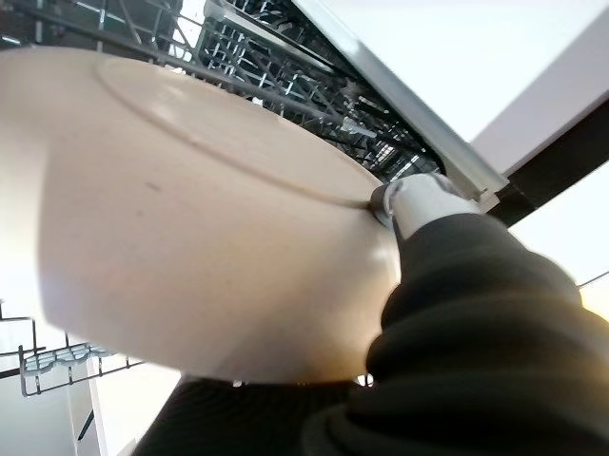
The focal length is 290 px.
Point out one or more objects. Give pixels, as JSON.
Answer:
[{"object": "rack", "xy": [286, 77]}]

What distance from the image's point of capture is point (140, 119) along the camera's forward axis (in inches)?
3.09

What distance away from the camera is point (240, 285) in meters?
0.074

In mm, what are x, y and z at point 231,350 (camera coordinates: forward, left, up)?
(73, 17, -29)

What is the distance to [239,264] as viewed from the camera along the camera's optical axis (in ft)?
0.246

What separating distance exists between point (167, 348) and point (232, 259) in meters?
0.026

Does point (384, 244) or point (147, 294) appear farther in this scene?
point (384, 244)

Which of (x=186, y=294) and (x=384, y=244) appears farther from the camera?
(x=384, y=244)

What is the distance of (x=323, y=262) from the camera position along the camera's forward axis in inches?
3.36

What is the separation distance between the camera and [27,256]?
0.066 metres

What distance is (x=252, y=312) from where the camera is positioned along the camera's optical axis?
0.075m

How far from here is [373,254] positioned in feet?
0.307

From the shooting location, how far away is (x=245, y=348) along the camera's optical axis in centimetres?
7.4

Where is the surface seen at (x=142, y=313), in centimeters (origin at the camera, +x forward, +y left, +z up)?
(6.9, 3.7, -1.9)

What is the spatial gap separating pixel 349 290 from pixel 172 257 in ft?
0.162

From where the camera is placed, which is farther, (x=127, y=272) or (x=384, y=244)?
(x=384, y=244)

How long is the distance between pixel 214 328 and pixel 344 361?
3.6cm
